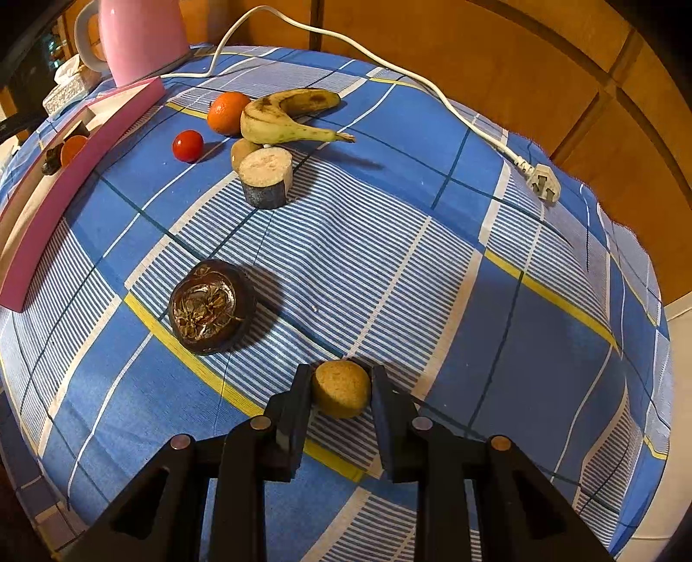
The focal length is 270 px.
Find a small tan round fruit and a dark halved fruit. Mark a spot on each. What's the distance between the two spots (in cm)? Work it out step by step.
Small tan round fruit: at (342, 389), depth ≈ 10.6 cm
Dark halved fruit: at (210, 307), depth ≈ 10.7 cm
Offset in the image plane ≈ 6.7 cm
Depth offset = 10.7 − 10.6 = 0.1 cm
Total distance = √(offset in the image plane² + depth offset²) = √(6.7² + 0.1²) = 6.7 cm
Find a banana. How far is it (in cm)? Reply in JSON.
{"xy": [286, 117], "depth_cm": 13.5}
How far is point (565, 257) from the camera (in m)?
0.141
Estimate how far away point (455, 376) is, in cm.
12.9
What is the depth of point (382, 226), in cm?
15.7
